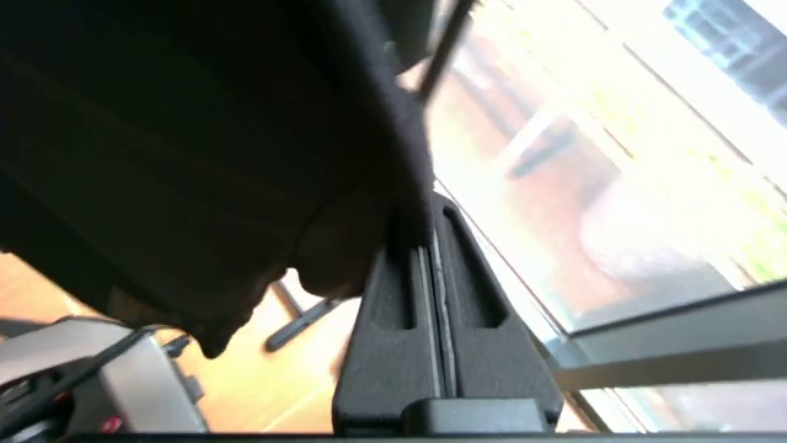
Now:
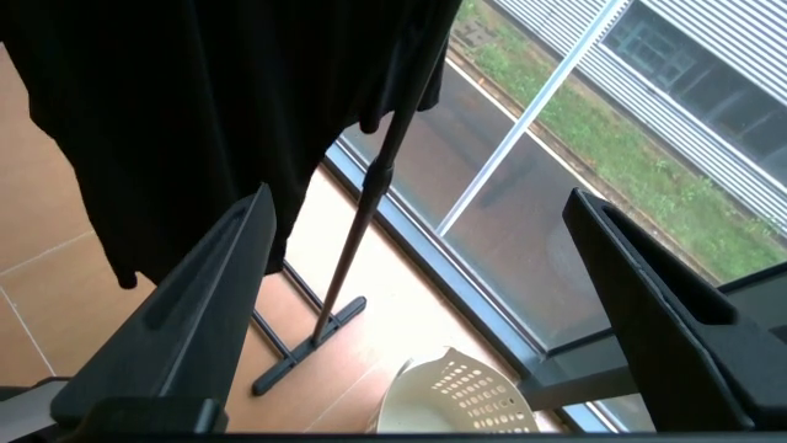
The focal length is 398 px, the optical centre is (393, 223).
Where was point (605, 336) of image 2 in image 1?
[634, 323]
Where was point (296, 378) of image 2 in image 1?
[309, 337]
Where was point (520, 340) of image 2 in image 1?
[543, 320]
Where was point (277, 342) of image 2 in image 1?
[293, 302]
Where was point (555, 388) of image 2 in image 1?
[573, 371]
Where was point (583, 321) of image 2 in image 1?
[608, 305]
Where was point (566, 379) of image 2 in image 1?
[587, 363]
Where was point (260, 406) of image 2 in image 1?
[272, 362]
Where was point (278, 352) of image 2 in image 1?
[293, 311]
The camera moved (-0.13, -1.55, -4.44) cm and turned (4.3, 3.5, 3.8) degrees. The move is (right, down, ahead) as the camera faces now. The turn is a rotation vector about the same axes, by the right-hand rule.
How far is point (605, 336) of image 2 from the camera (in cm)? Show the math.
In image 1: (634, 323)
Lens distortion: small
Corrected for the turn = (634, 323) rotated by (-4.3, -3.5, -3.8) degrees = (613, 336)
Shift in x = 613 - 605 = 8 px, too small to triangulate
Depth by eye ~ 104.3 cm
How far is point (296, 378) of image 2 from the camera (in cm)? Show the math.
In image 1: (309, 337)
Lens distortion: small
Corrected for the turn = (309, 337) rotated by (-4.3, -3.5, -3.8) degrees = (290, 378)
Shift in x = 290 - 296 = -6 px, too small to triangulate
Depth by eye ~ 109.2 cm
